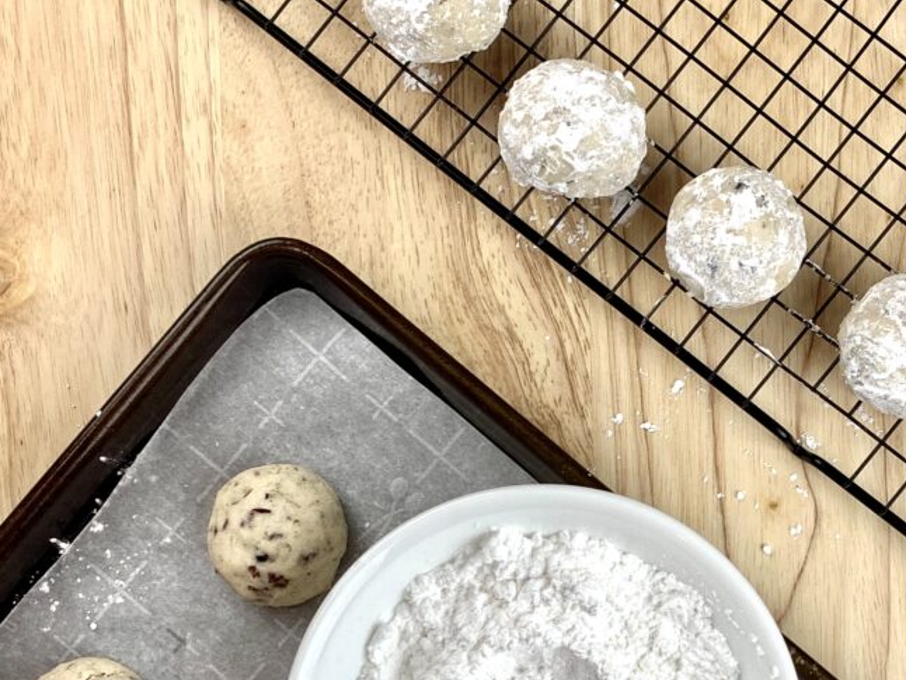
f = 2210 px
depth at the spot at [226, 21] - 54 centimeters.
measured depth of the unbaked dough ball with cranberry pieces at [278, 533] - 52 centimeters.
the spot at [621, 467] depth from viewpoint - 54 centimeters.
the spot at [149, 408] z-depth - 53 centimeters.
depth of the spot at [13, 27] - 54 centimeters.
